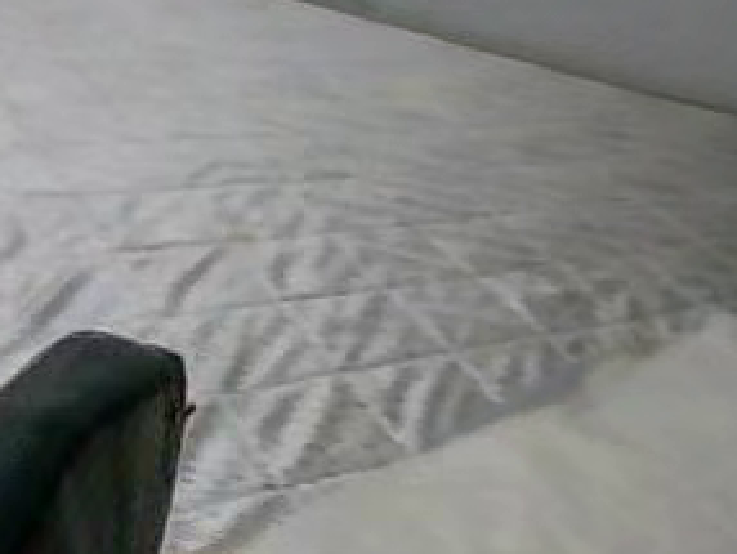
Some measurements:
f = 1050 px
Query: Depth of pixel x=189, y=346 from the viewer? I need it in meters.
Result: 0.743 m
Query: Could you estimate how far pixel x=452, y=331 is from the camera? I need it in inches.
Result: 32.0 in
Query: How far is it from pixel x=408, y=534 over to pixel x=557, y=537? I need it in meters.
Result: 0.060 m
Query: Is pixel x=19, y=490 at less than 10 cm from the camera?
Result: yes
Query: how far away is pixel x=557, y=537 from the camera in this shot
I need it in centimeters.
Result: 41.4 cm
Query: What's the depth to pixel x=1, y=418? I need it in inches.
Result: 3.1 in
